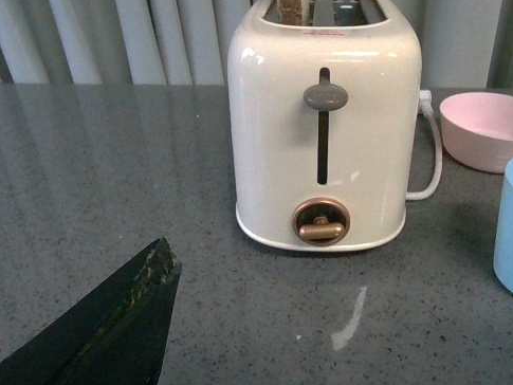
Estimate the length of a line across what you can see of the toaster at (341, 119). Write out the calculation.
Actual size ~ 12.1 cm
Endpoints: (231, 119), (416, 119)
Size in pixels = 416 - 231 = 185 px
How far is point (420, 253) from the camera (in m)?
0.321
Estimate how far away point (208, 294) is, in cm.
28.6
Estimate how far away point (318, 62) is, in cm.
24.5
